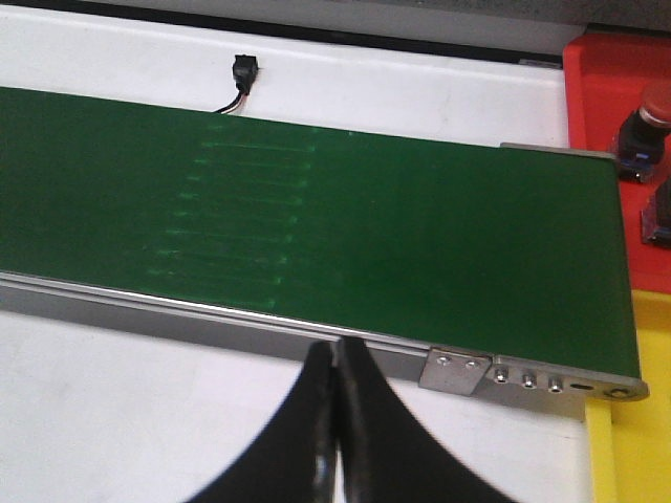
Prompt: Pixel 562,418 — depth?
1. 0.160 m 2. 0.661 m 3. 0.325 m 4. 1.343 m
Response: 3.

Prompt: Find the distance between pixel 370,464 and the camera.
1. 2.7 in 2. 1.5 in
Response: 1.

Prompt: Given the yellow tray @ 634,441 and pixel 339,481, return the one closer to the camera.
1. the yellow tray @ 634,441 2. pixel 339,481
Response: 2.

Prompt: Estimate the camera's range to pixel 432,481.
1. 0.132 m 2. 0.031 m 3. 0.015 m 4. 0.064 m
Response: 4.

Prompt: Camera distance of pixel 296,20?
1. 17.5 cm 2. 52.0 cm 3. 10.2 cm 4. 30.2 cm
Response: 2.

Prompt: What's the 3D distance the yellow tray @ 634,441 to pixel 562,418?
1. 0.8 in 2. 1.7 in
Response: 2.

